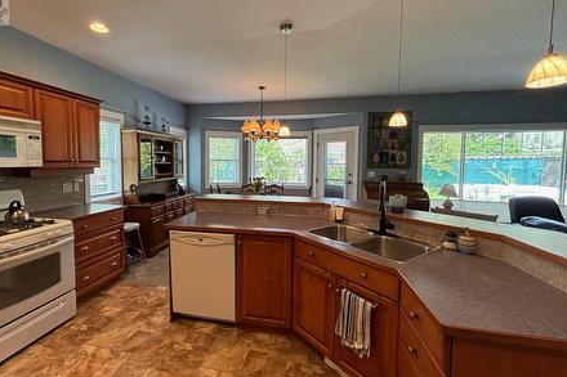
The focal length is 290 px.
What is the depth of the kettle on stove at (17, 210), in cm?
236.1
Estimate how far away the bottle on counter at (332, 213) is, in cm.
266.0
